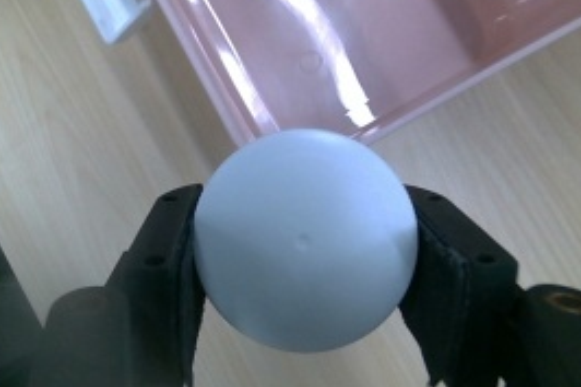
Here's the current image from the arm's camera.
Grasp planning: width of the pale blue ball @ 306,254, in millimetres? A rough figure will do.
40 millimeters.
i need the depth for the pale blue ball @ 306,254
Use millimetres. A rough figure will do.
82 millimeters.
